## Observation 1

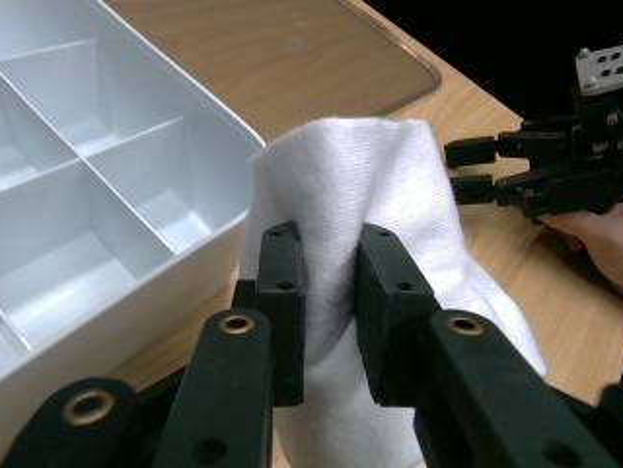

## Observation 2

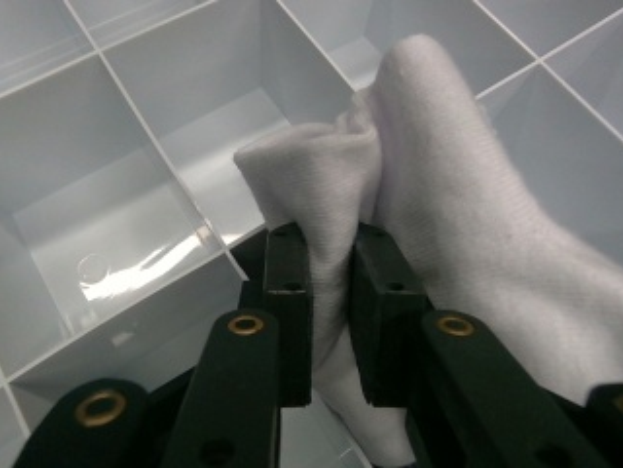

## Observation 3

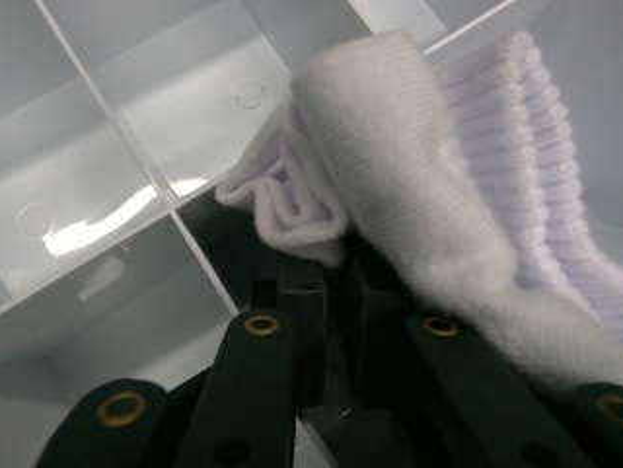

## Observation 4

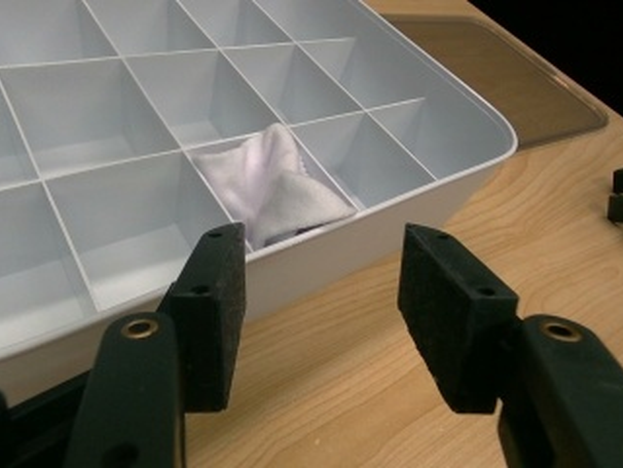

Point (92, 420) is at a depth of 49 mm.
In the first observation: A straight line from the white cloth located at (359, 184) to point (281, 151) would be 23 mm long.
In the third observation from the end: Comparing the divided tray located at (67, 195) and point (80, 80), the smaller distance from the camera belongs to point (80, 80).
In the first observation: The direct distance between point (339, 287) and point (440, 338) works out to 36 mm.
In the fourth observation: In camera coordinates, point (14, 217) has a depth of 178 mm.
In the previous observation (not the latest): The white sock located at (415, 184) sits 77 mm from the camera.
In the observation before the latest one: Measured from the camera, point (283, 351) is 65 mm away.
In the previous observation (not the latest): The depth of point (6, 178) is 224 mm.
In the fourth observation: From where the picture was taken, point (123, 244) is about 229 mm away.
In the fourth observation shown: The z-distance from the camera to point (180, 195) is 227 mm.
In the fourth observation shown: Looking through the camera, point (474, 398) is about 82 mm away.
